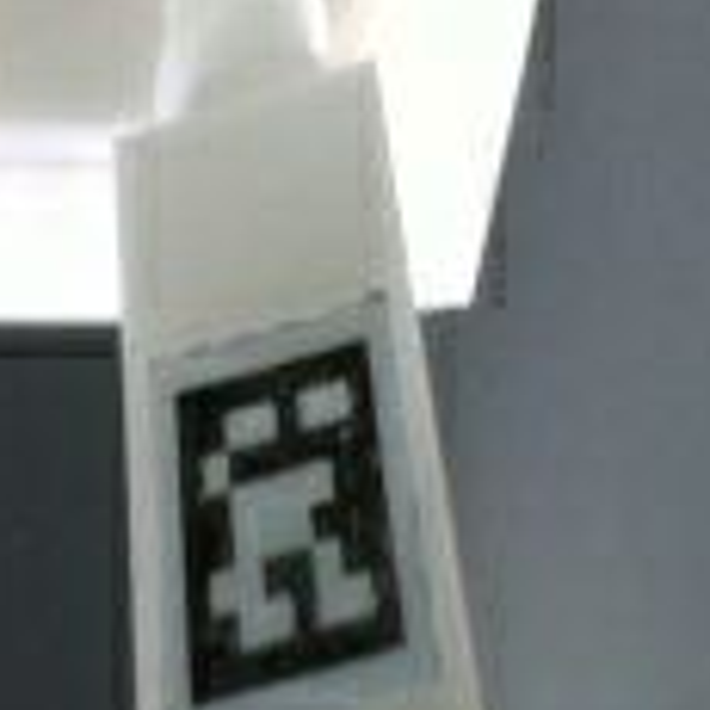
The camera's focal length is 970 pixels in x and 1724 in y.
Pixel (64, 447) sits 22 cm from the camera.
The estimated depth of pixel (497, 138) from the camera is 16 cm.
The z-distance from the camera to pixel (21, 274) is 16 cm.
